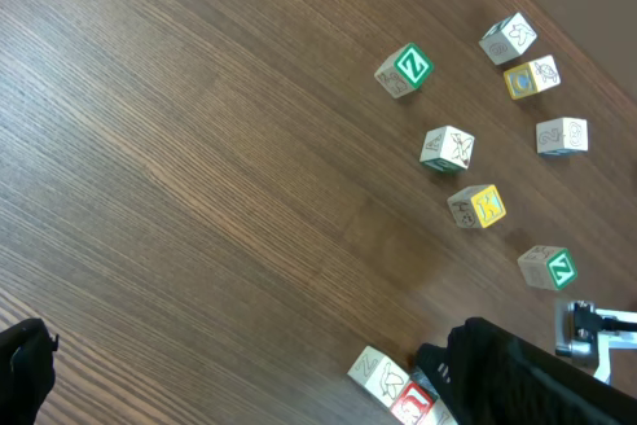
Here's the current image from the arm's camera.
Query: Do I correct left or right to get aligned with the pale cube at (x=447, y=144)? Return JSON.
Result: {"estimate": "right"}
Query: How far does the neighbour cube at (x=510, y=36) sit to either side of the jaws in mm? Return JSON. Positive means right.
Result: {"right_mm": 235}
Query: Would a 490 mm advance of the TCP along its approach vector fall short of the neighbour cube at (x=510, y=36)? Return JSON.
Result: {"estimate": false}
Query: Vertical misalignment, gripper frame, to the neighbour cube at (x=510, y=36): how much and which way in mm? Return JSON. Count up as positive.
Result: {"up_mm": 33}
